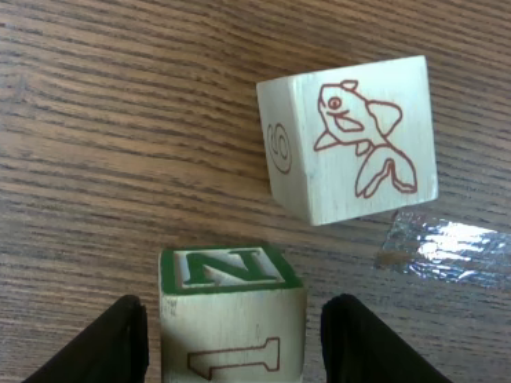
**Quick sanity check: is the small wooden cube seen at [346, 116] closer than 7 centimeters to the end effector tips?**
yep

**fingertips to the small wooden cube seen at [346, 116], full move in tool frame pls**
right by 2.1 centimeters, up by 4.1 centimeters, forward by 1.3 centimeters

